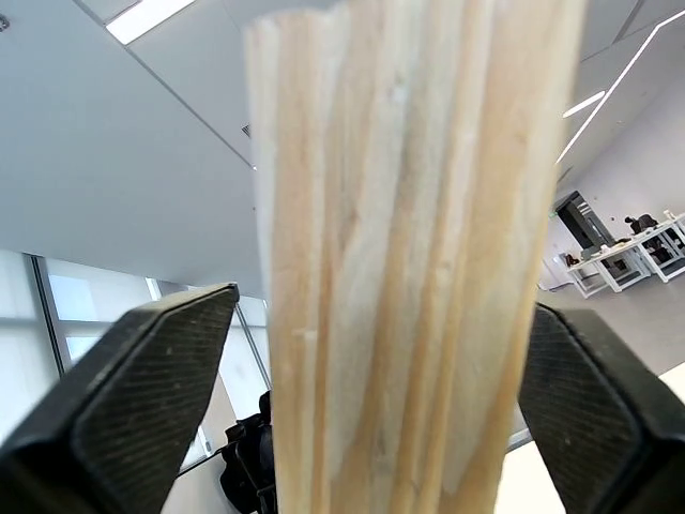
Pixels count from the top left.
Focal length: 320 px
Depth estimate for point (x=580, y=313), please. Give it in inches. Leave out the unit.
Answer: 2.7
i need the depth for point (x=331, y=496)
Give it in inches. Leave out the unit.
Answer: 3.1
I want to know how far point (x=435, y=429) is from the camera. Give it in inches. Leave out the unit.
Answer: 2.8
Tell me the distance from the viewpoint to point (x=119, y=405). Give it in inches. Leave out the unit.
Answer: 2.4
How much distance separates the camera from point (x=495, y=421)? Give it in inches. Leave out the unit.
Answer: 2.8
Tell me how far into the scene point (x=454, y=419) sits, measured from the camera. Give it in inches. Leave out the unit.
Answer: 2.8
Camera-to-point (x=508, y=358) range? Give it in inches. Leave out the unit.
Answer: 2.7
